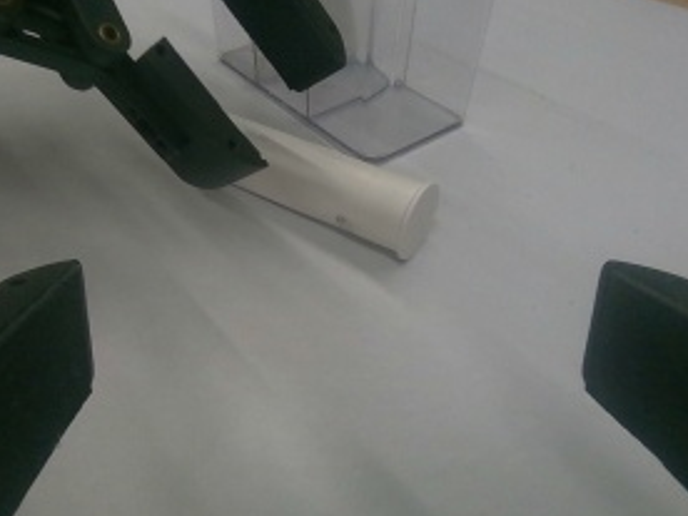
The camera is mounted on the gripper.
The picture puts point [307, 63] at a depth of 17.4 cm.
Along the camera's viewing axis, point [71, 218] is 18.9 cm out.
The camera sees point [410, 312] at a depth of 17.0 cm.
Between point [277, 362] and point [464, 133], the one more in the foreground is point [277, 362].
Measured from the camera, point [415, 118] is 22.4 cm away.
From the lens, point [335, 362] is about 15.5 cm away.
